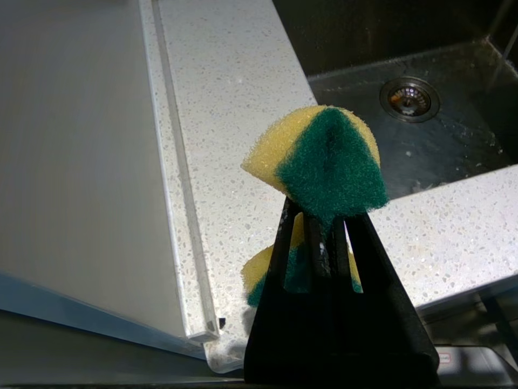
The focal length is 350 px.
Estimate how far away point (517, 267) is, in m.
0.302
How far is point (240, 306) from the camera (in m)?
0.291
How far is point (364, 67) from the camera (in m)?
0.726
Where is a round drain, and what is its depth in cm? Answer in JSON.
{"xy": [409, 100], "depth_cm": 69.7}
